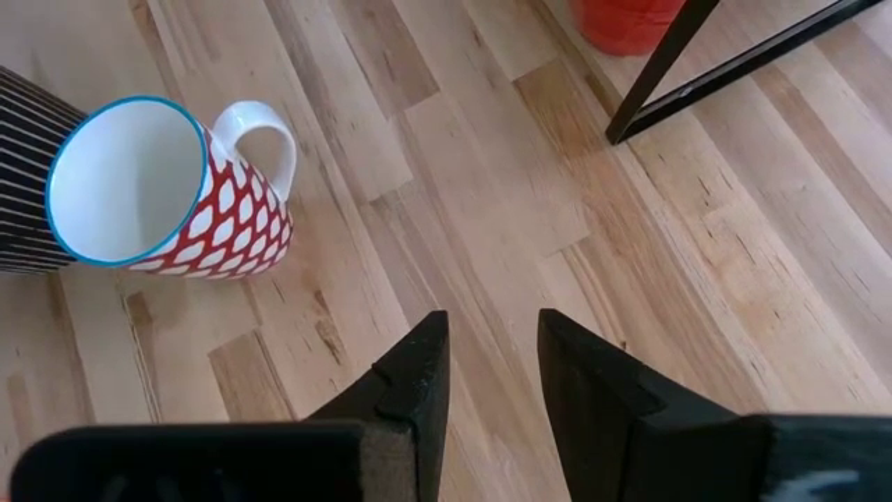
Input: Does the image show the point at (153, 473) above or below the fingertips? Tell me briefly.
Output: The point at (153, 473) appears below the fingertips in the image.
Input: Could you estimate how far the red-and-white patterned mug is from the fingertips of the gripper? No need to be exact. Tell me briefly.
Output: 23 cm.
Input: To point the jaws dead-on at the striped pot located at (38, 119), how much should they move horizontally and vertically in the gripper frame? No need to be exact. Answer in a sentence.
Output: Shift 27 cm to the left and 4 cm up.
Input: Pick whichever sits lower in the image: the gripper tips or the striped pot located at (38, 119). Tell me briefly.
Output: In the image, the gripper tips appear lower than the striped pot located at (38, 119).
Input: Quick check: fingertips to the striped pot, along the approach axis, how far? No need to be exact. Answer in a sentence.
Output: That'd be 19 cm.
